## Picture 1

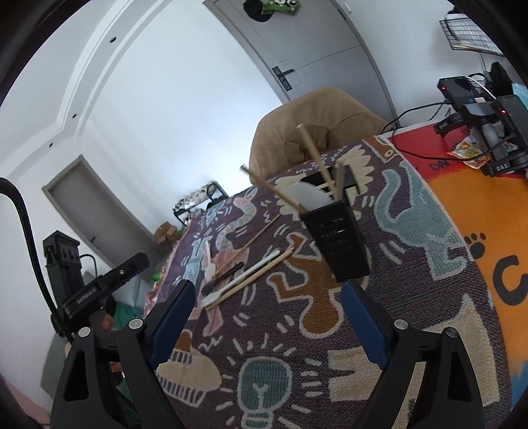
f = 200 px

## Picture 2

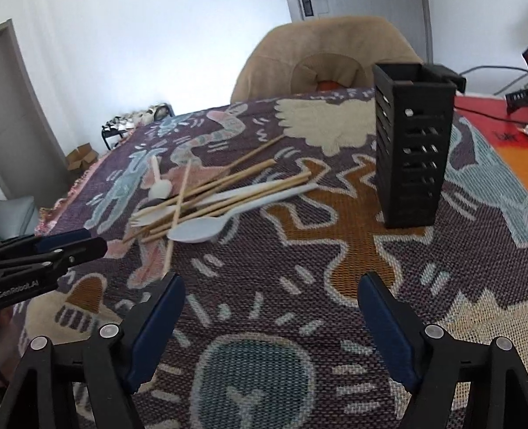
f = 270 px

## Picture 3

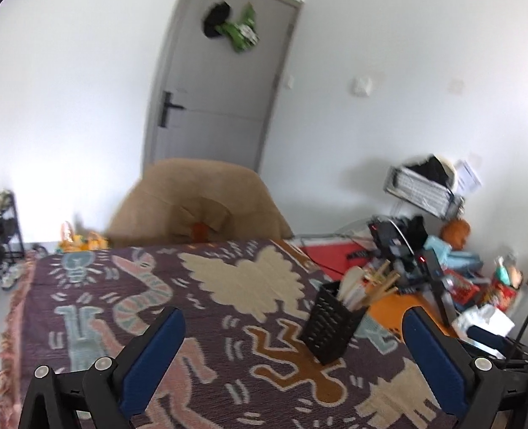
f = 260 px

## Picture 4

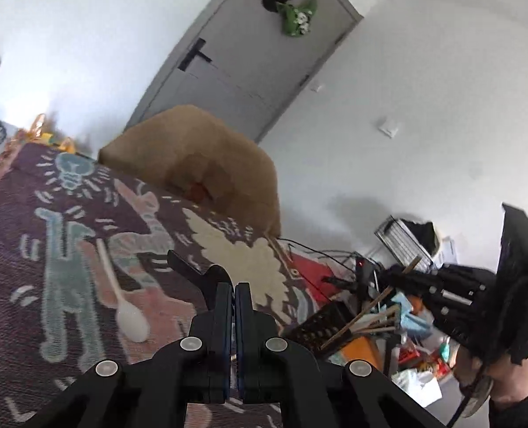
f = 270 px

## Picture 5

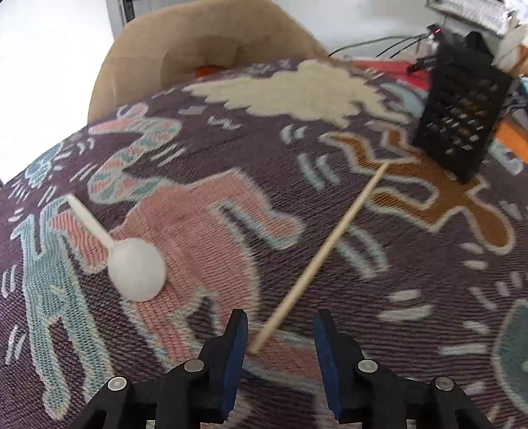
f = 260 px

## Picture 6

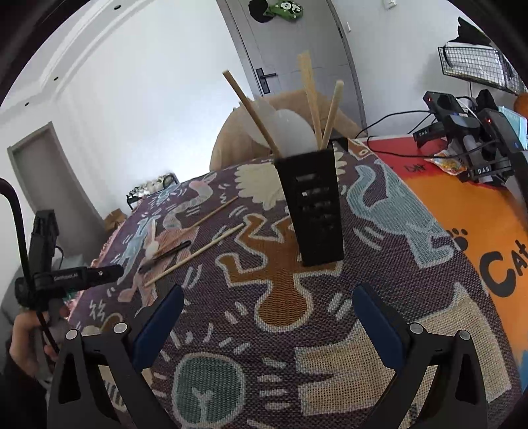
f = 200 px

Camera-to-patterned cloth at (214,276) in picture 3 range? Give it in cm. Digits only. 54.1
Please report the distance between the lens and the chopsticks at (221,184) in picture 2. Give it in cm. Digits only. 31.4
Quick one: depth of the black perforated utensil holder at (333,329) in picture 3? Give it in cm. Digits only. 35.1
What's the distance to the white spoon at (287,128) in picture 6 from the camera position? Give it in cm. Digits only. 13.5
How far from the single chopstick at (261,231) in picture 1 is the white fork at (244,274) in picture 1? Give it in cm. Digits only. 11.1
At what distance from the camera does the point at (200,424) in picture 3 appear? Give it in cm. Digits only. 23.8
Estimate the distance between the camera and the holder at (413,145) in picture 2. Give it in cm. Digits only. 16.1
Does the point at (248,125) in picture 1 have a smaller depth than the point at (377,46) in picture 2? nope
